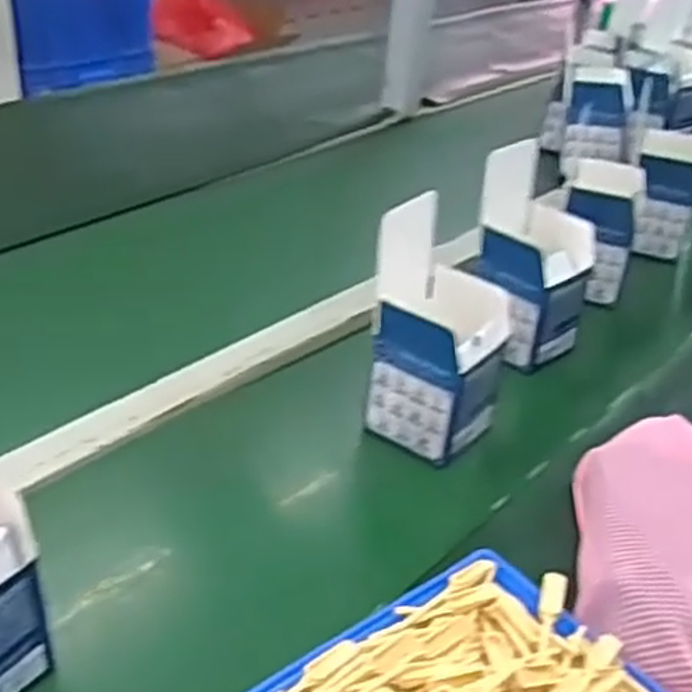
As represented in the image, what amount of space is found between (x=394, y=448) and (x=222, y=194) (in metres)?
0.765

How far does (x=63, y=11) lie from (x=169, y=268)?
1303 millimetres

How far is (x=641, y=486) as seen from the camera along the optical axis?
25.63 inches

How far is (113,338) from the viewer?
4.725ft

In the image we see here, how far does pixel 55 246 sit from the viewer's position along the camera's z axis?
1350 millimetres

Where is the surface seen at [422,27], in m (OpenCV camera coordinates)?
(0.105, -0.424, 1.295)

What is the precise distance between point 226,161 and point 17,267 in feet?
1.077

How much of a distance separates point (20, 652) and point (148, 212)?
0.971 m

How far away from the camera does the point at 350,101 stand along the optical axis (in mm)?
1425

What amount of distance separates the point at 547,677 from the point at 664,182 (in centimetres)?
73.3

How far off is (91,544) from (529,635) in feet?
3.093

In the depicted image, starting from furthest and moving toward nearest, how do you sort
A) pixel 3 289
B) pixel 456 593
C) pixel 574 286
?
pixel 3 289
pixel 574 286
pixel 456 593

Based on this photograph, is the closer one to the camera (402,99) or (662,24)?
(402,99)

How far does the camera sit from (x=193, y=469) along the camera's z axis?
4.581ft

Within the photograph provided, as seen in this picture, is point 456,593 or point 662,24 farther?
point 662,24

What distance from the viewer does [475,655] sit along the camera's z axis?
516mm

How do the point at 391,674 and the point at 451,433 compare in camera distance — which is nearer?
the point at 391,674

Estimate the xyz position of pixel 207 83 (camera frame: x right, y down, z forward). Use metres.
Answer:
(-0.190, -0.360, 1.354)

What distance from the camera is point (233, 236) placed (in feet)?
4.812

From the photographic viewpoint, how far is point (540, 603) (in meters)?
0.544

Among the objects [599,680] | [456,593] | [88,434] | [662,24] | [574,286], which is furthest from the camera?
[662,24]

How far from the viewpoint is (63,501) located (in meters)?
1.315

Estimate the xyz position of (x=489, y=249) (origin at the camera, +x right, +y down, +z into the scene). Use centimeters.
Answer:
(13.1, -8.7, 84.7)
